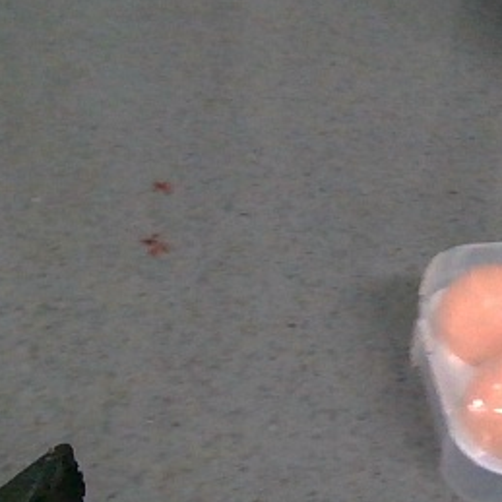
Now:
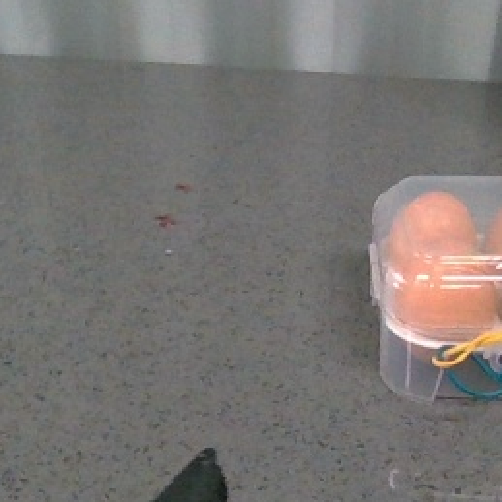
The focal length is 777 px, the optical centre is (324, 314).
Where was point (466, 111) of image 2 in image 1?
[450, 30]
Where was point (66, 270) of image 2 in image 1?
[60, 341]
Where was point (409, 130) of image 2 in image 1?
[396, 68]
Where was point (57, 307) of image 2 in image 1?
[64, 404]
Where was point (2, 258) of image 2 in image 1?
out of view
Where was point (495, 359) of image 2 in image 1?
out of view
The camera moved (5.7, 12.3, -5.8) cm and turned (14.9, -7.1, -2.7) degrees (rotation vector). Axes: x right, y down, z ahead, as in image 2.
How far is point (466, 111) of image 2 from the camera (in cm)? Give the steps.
In image 1: (450, 30)
Lens distortion: small
Corrected for the turn = (450, 30) rotated by (-14.9, 7.1, 2.7) degrees = (550, 247)
Disparity in y = 247 - 111 = 136 px
Pixels from centre = 247 - 314 = -67 px
Depth = (focal length · move down - pixels from centre · move ahead) / disparity = (777 · 12.3 - (-67) · (-5.8)) / 136 = (9557.1 - 388.6) / 136 = 9168.5 / 136 = 67.4 cm
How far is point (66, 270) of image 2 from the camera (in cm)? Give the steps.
In image 1: (60, 341)
Lens distortion: small
Corrected for the turn = (60, 341) rotated by (-14.9, 7.1, 2.7) degrees = (150, 535)
Disparity in y = 535 - 270 = 265 px
Pixels from centre = 535 - 314 = 221 px
Depth = (focal length · move down - pixels from centre · move ahead) / disparity = (777 · 12.3 - 221 · (-5.8)) / 265 = (9557.1 - (-1281.8)) / 265 = 10838.9 / 265 = 40.9 cm
